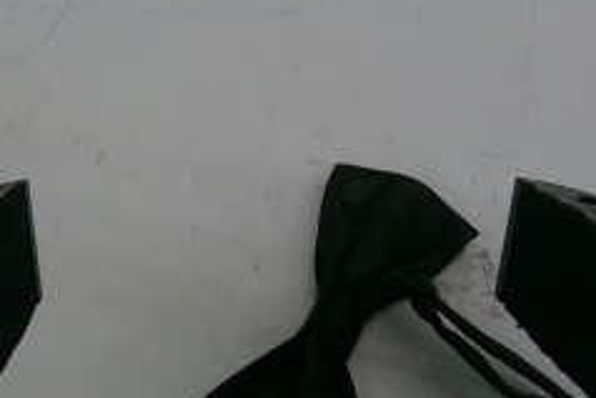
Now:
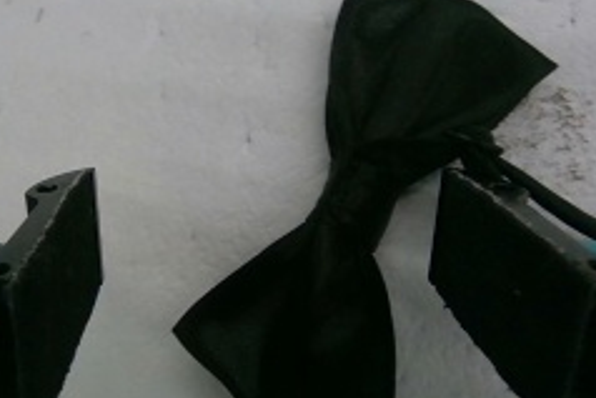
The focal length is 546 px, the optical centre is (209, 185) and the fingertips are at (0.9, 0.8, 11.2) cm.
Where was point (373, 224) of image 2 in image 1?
[346, 341]
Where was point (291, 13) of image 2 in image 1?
[293, 176]
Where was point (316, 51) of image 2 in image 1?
[310, 206]
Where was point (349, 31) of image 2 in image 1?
[333, 195]
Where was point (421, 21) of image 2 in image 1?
[386, 193]
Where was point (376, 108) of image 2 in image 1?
[351, 254]
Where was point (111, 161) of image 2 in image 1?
[148, 278]
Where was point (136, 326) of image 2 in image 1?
out of view
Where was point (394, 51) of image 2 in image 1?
[365, 213]
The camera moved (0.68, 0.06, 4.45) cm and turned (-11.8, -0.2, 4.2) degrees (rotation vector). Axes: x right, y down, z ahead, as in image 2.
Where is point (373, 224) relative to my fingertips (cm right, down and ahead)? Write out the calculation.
Same point in image 1: (346, 341)
Lens distortion: small
Corrected for the turn = (346, 341) rotated by (11.8, 0.2, -4.2) degrees = (350, 215)
Parallax in x = 350 - 373 = -23 px
Pixels from centre = 350 - 209 = 141 px
Depth = (focal length · move right - pixels from centre · move ahead) / parallax = (546 · 0.68 - 141 · 4.45) / (-23) = (371.28 - 627.45) / (-23) = -256.17 / (-23) = 11.1 cm
Right of the camera = (x - centre x) · depth / focal length = (373 - 209) · 11.1 / 546 = 3.3 cm
Down from the camera = (y - centre y) · depth / focal length = (224 - 185) · 11.1 / 546 = 0.8 cm
Offset = (right, down, depth) - fingertips = (3.3, 0.8, 11.1) - (0.9, 0.8, 11.2) = (2.4, 0.0, -0.1) cm
Between the fingers? maybe
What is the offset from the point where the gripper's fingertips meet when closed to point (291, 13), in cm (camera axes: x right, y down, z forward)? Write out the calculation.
Same point in image 1: (293, 176)
Lens distortion: small
Corrected for the turn = (293, 176) rotated by (11.8, 0.2, -4.2) degrees = (292, 55)
Parallax in y = 55 - 13 = 42 px
Pixels from centre = 55 - 185 = -130 px
Depth = (focal length · move down - pixels from centre · move ahead) / parallax = (546 · 0.06 - (-130) · 4.45) / 42 = (32.76 - (-578.5)) / 42 = 611.26 / 42 = 14.6 cm
Right of the camera = (x - centre x) · depth / focal length = (291 - 209) · 14.6 / 546 = 2.2 cm
Down from the camera = (y - centre y) · depth / focal length = (13 - 185) · 14.6 / 546 = -4.6 cm
Offset = (right, down, depth) - fingertips = (2.2, -4.6, 14.6) - (0.9, 0.8, 11.2) = (1.3, -5.4, 3.4) cm
Between the fingers? no
